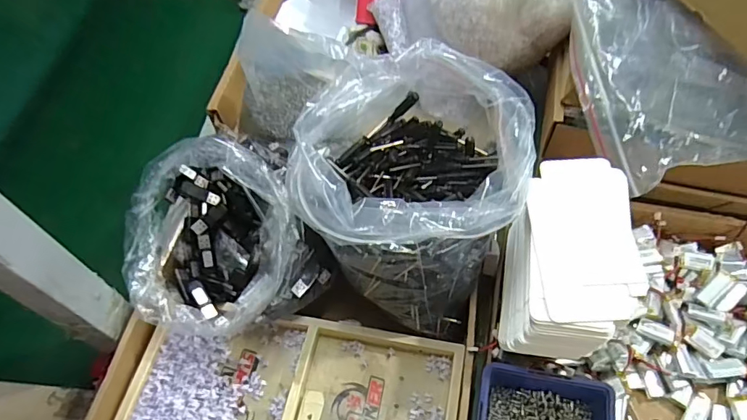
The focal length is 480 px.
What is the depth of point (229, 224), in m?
0.449
